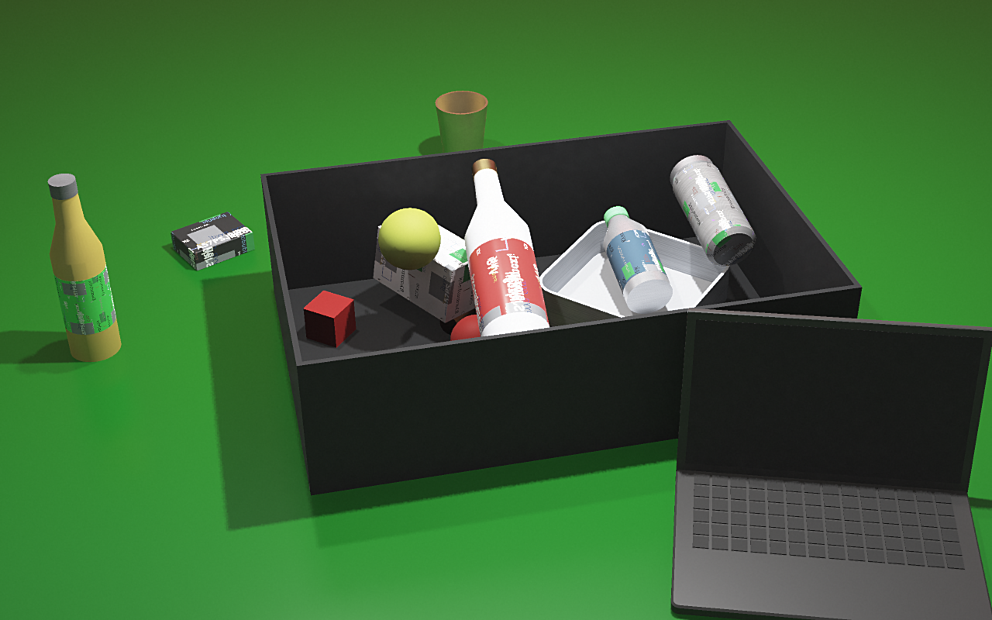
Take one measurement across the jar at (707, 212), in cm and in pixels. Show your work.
Physical span ≈ 6.1 cm
Edges: (689, 223), (734, 197)
Span in pixels = sqrt((734 - 689)^2 + (223 - 197)^2) = 52 px
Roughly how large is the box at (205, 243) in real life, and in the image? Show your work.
Physical span ≈ 9.6 cm
Edges: (178, 253), (247, 228)
Span in pixels = sqrt((247 - 178)^2 + (253 - 228)^2) = 73 px
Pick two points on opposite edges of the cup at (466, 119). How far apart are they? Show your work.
Physical span ≈ 6.6 cm
Edges: (439, 123), (485, 118)
Span in pixels = sqrt((485 - 439)^2 + (123 - 118)^2) = 46 px
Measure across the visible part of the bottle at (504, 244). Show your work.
Physical span ≈ 7.4 cm
Edges: (466, 251), (531, 240)
Span in pixels = sqrt((531 - 466)^2 + (251 - 240)^2) = 66 px
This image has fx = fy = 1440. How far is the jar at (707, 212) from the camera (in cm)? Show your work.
Depth = focal length * physical span / span in pixels = 1440 * 6.1 / 52 = 168.9 cm
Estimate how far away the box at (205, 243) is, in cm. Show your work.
Depth = focal length * physical span / span in pixels = 1440 * 9.6 / 73 = 189.4 cm
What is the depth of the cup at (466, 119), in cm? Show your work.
Depth = focal length * physical span / span in pixels = 1440 * 6.6 / 46 = 206.6 cm
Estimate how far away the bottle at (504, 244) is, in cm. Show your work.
Depth = focal length * physical span / span in pixels = 1440 * 7.4 / 66 = 161.5 cm
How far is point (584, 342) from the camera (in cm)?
149.0
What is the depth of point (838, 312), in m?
1.543
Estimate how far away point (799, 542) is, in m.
1.438
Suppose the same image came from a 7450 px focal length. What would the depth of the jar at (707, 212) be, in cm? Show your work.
Depth = focal length * physical span / span in pixels = 7450 * 6.1 / 52 = 873.9 cm
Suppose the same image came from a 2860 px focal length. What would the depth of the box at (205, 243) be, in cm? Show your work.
Depth = focal length * physical span / span in pixels = 2860 * 9.6 / 73 = 376.1 cm
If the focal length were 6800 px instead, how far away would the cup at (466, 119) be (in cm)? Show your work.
Depth = focal length * physical span / span in pixels = 6800 * 6.6 / 46 = 975.7 cm
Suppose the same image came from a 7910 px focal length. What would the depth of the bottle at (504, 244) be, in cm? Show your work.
Depth = focal length * physical span / span in pixels = 7910 * 7.4 / 66 = 886.9 cm
